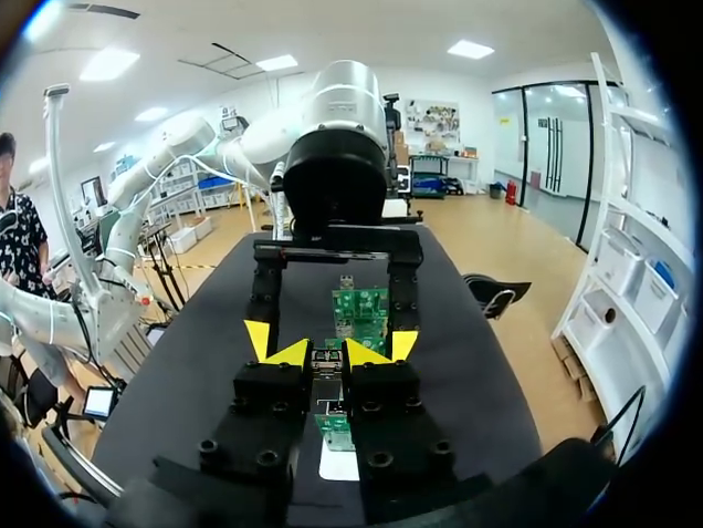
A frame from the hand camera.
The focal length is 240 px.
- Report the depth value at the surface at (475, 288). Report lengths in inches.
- Approximately 33.3in
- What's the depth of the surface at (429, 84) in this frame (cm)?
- Approximately 320.2cm
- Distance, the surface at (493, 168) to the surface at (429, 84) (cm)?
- Approximately 216.1cm
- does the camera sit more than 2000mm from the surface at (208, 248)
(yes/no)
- Yes
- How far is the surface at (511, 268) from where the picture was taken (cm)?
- Approximately 180.2cm
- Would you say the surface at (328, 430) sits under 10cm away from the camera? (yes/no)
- No
